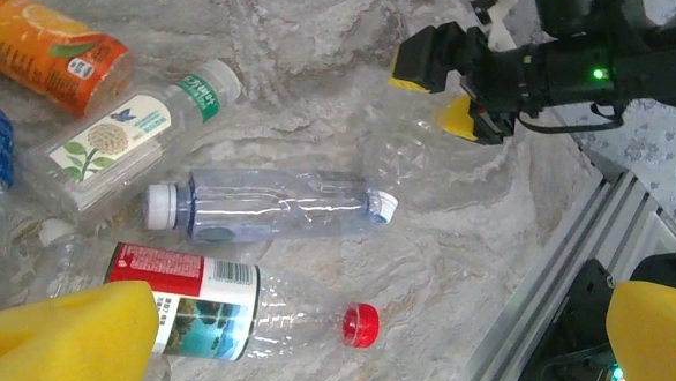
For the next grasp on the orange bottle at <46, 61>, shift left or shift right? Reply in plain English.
In the photo, the orange bottle at <46, 61> is found to the left of the gripper.

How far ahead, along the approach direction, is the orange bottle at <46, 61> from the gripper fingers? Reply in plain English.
The fingertips would draw even with the orange bottle at <46, 61> after a forward move of 0.227 m.

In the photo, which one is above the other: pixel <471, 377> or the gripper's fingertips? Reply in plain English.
In the photo, the gripper's fingertips are above pixel <471, 377>.

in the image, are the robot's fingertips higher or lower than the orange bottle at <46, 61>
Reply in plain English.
In the image, the robot's fingertips appear lower than the orange bottle at <46, 61>.

